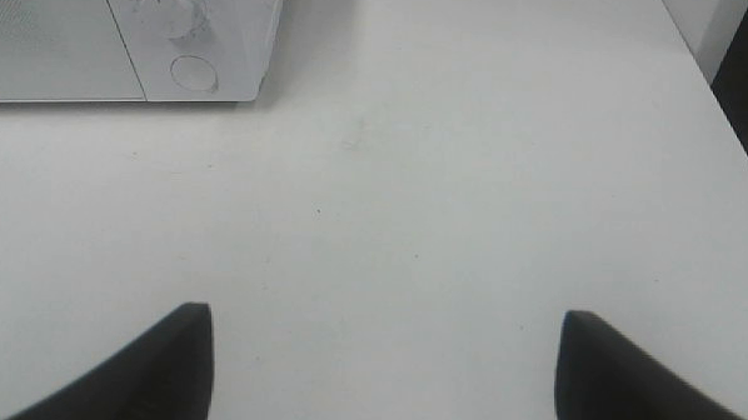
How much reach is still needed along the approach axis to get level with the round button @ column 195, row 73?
39.5 cm
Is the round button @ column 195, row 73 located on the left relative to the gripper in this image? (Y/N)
Y
